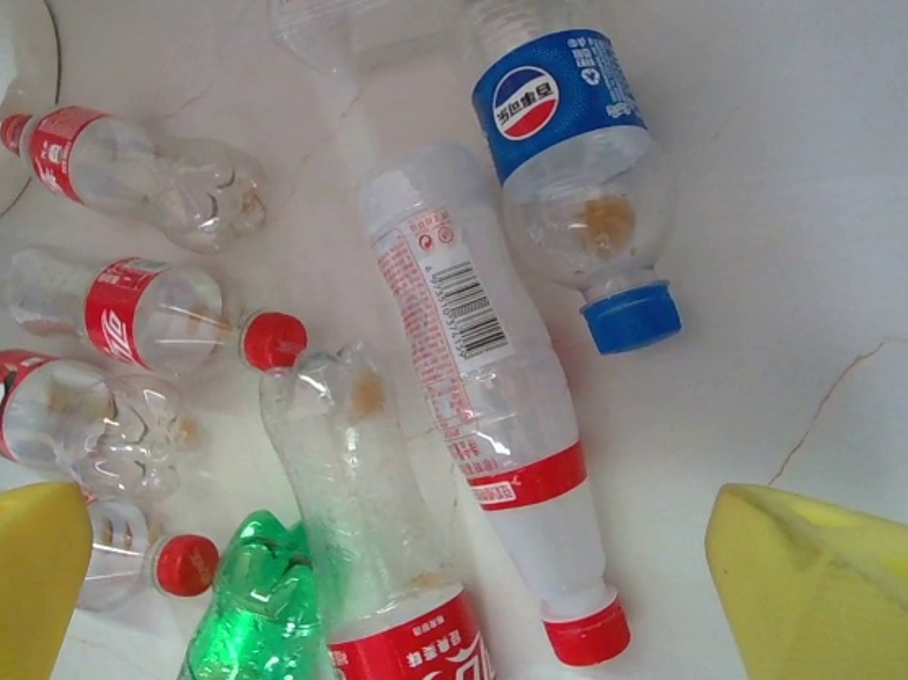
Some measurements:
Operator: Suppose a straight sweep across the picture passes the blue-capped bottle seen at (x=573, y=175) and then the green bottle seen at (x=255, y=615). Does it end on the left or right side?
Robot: left
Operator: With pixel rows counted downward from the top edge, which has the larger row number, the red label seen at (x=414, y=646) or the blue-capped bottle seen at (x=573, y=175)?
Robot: the red label
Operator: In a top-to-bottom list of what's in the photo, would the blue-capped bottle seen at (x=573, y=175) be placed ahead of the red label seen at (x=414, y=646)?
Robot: yes
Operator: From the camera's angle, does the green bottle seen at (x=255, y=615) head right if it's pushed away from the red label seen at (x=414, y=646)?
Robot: no
